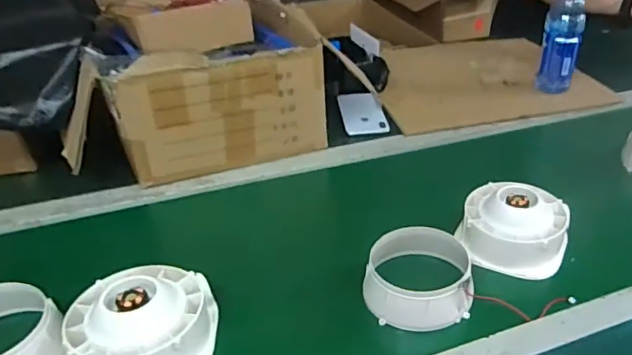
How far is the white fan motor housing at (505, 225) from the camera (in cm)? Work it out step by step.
Edges: (454, 232), (567, 232)
Actual size ≈ 14.3 cm
Size in the image = 567 − 454 = 113 px
Focal length ≈ 530 px
Depth = focal length × actual size / size in the image = 530 × 14.3 / 113 = 67.1 cm
